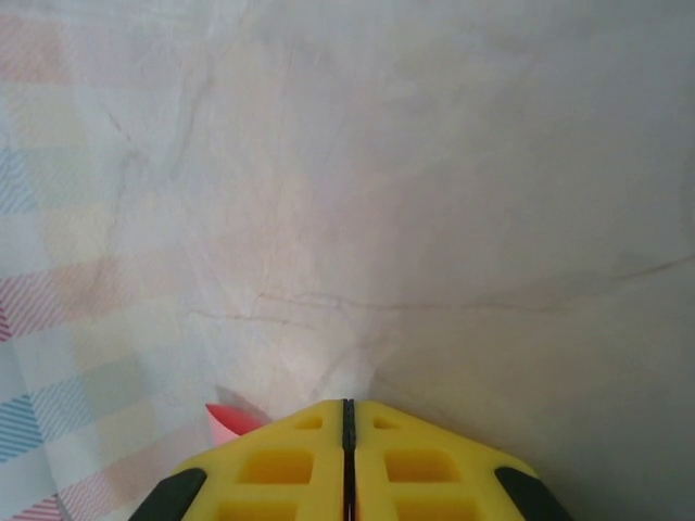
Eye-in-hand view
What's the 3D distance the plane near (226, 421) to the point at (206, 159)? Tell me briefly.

Around 3.2 in.

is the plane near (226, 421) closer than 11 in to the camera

Yes.

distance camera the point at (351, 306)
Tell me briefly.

The camera is 3.5 in from the point at (351, 306).

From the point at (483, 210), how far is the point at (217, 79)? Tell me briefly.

Roughly 2.9 in in a straight line.

